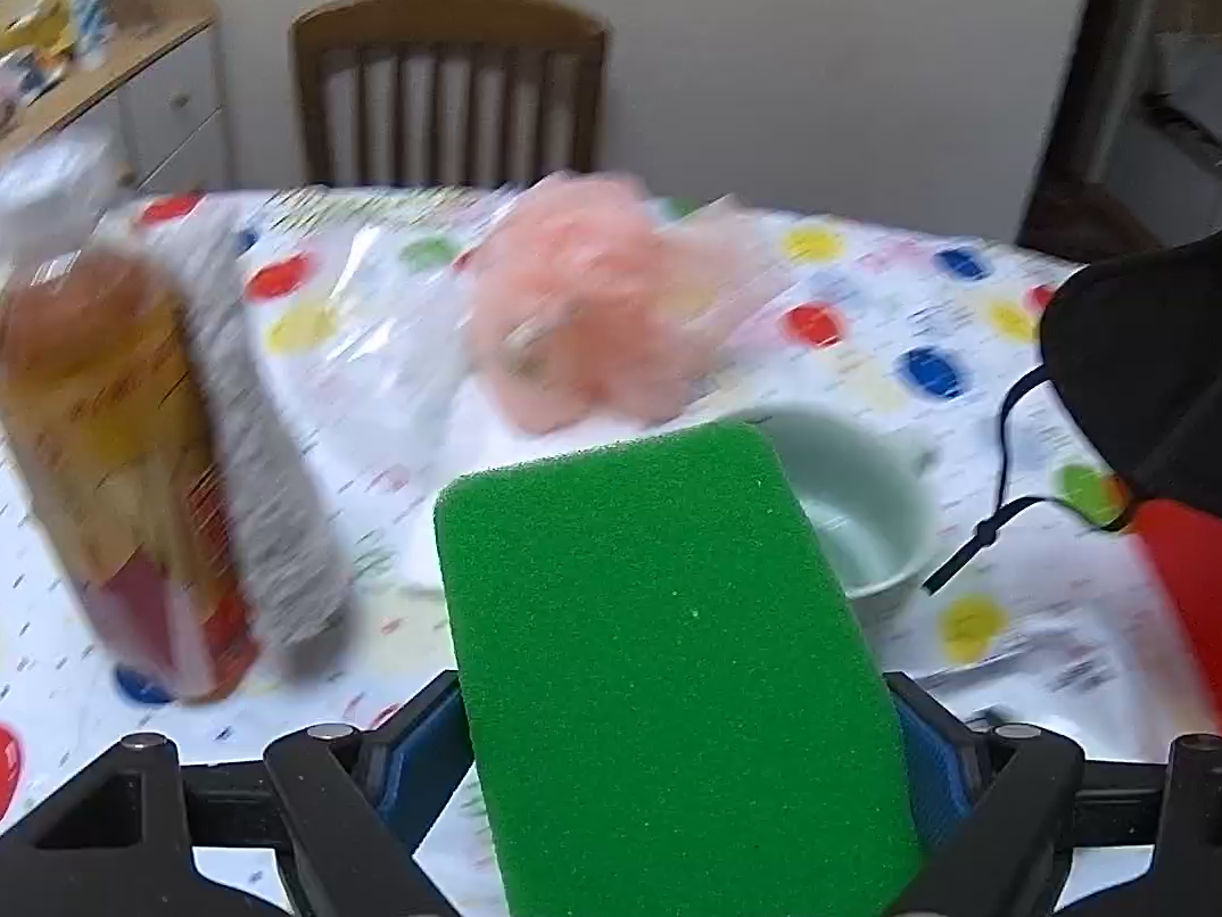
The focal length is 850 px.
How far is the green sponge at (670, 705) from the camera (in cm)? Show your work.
Actual span ≈ 6.0 cm
Endpoints: (474, 747), (871, 663)
Apparent span = sqrt((871 - 474)^2 + (747 - 663)^2) = 406 px
Depth = focal length * actual span / apparent span = 850 * 6.0 / 406 = 12.6 cm
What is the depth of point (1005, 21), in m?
1.040
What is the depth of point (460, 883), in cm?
22.2
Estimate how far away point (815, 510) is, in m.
0.303
